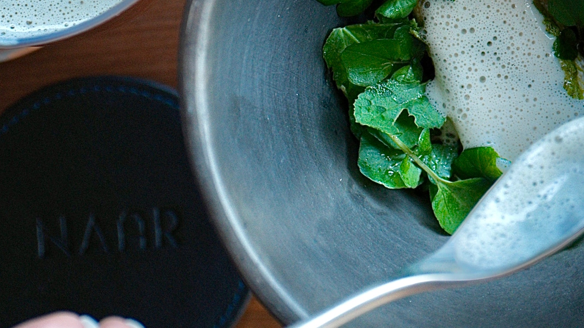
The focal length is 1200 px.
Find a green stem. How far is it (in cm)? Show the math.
Position in the image: (418, 161)
Opposite edges: (389, 134), (446, 183)
Size in pixels = sqrt((446 - 389)**2 + (183 - 134)**2) = 75 px
Actual size ~ 2.3 cm
Depth = focal length * actual size / size in pixels = 1200 * 2.3 / 75 = 36.8 cm
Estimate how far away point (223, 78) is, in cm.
32.7
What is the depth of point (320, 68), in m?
0.373
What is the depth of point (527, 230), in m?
0.328
